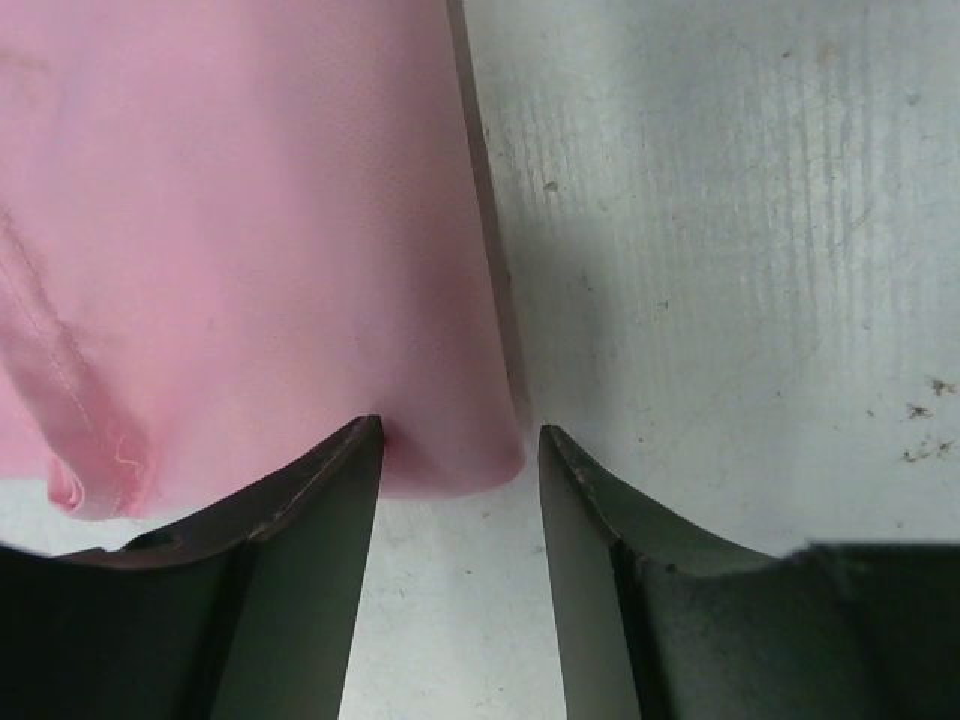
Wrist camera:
Q: How much does the wrist need to advance for the fingertips to be even with the pink shirt located at (x=240, y=225)? Give it in inches.
A: Around 1.5 inches.
Q: How far do I shift left or right to line up with the pink shirt located at (x=240, y=225)? Give it in inches.
A: 2.1 inches to the left.
